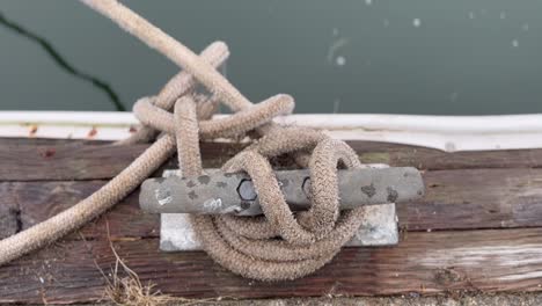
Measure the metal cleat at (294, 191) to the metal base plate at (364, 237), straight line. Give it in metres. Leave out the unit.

0.111

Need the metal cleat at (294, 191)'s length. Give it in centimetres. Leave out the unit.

26.8

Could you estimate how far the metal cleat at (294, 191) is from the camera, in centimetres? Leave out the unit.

96.9

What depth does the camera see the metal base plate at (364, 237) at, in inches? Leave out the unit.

40.8

